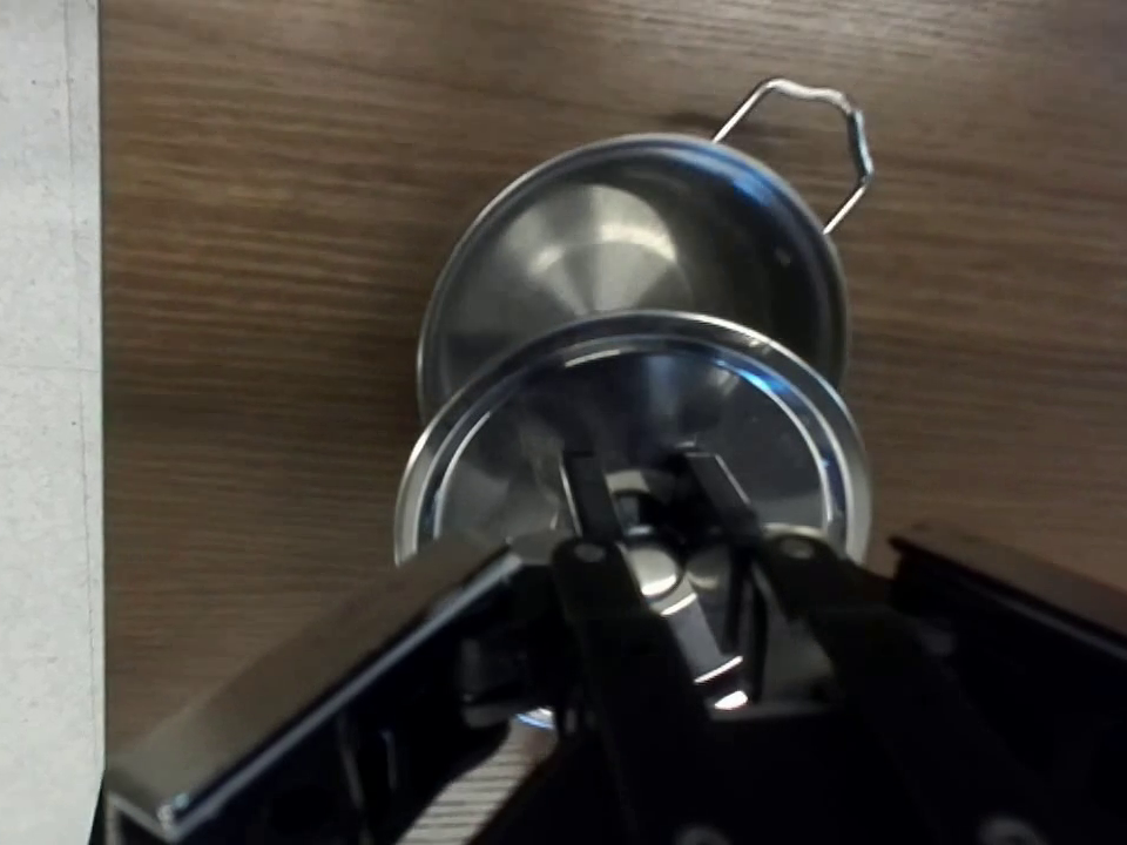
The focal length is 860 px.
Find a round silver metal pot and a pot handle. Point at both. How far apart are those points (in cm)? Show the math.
Round silver metal pot: pixel (652, 221), depth: about 20.6 cm
Pot handle: pixel (776, 86), depth: about 21.3 cm
Gap across the image: about 4.8 cm
Depth gap = 21.3 - 20.6 = 0.7 cm
Distance = sqrt(gap across the image^2 + depth gap^2) = sqrt(4.8^2 + 0.7^2) = 4.9 cm
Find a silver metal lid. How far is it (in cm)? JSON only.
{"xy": [635, 385], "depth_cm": 16.8}
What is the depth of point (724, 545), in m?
0.138
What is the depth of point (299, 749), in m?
0.089
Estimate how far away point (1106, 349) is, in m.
0.246
